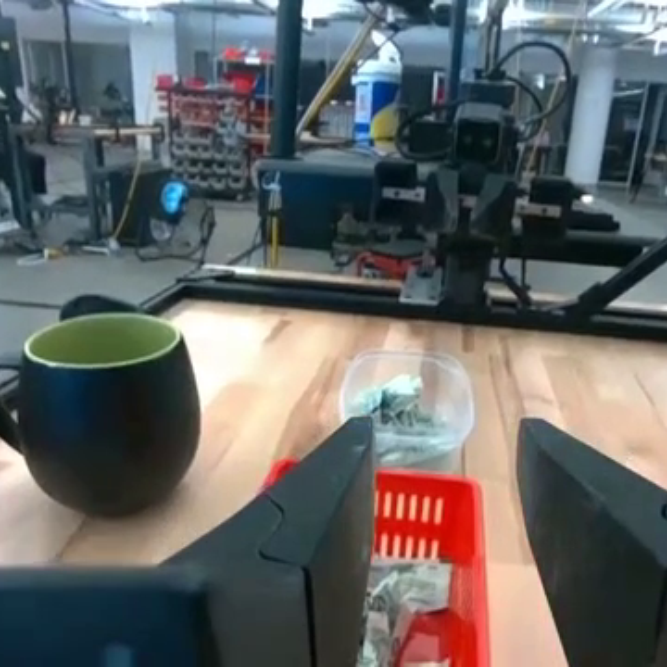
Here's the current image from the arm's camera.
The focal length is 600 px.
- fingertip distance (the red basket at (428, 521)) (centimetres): 21.9
